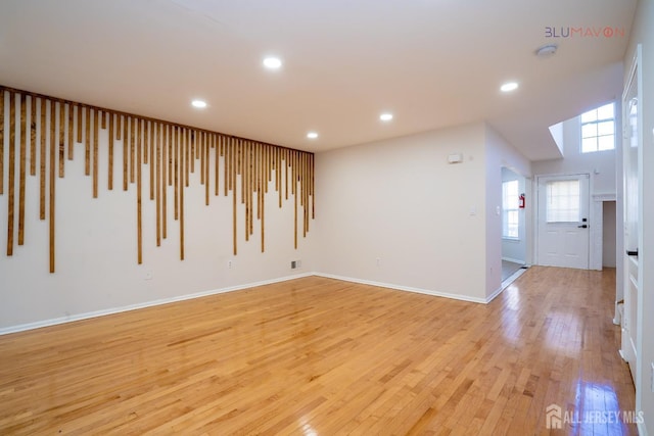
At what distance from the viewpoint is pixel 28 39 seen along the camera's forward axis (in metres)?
2.43

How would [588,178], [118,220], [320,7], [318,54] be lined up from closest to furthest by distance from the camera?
[320,7] < [318,54] < [118,220] < [588,178]

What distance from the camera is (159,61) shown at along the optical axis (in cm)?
280

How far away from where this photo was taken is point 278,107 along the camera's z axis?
399cm

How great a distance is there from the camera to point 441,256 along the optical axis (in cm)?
494

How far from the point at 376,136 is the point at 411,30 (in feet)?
10.4

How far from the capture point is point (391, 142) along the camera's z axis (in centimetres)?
561

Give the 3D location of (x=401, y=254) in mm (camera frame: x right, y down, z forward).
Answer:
(1319, 655, 5457)

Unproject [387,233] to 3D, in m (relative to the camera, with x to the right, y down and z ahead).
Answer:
(1.12, 0.28, 5.66)

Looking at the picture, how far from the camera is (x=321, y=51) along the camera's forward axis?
2629mm

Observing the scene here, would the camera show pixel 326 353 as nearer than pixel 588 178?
Yes

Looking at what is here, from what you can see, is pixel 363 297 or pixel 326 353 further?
pixel 363 297

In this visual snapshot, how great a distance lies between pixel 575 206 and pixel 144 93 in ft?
30.0

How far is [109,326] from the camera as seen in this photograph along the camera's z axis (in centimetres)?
362

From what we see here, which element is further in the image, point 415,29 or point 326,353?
point 326,353

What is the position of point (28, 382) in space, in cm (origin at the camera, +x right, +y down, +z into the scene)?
(-233, 128, 239)

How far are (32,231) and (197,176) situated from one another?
6.96ft

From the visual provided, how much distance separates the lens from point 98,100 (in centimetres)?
374

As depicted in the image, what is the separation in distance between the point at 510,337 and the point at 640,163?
2.13 meters

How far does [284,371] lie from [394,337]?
1.29m

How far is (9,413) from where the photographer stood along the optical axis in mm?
2002

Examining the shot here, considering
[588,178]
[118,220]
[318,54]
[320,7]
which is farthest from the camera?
[588,178]

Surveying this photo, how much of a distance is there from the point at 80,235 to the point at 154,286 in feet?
3.84
